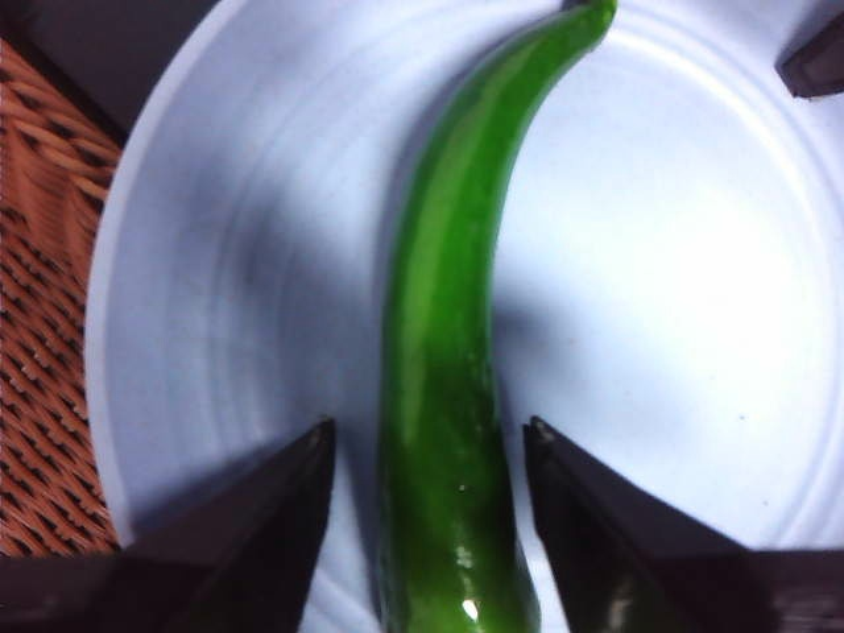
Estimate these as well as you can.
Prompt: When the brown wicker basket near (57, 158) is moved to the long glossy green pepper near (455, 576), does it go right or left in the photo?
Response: Right.

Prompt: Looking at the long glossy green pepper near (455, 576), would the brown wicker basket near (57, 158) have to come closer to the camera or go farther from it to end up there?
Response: Closer.

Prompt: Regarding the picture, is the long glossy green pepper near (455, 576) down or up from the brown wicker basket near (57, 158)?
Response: Down.

